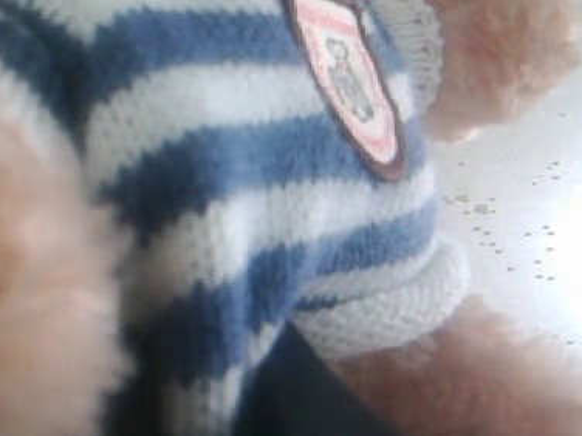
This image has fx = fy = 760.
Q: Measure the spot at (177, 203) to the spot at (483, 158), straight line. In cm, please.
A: 27.0 centimetres
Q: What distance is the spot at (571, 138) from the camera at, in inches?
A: 14.8 inches
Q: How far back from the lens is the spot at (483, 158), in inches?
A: 13.1 inches
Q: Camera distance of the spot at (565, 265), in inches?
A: 13.8 inches
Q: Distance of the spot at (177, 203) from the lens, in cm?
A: 8.0 centimetres
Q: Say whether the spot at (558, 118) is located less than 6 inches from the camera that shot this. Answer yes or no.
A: No
